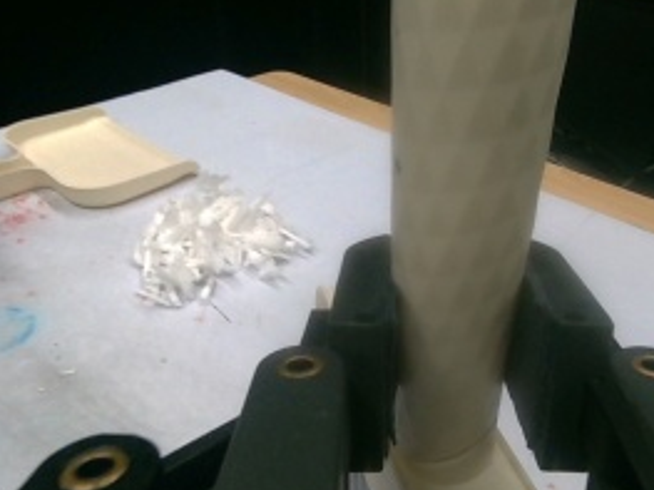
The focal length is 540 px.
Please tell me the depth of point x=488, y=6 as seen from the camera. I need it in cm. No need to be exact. It's roughly 6 cm from the lens.
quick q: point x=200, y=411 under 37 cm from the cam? Yes
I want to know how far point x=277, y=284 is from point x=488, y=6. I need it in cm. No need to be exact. About 32 cm.
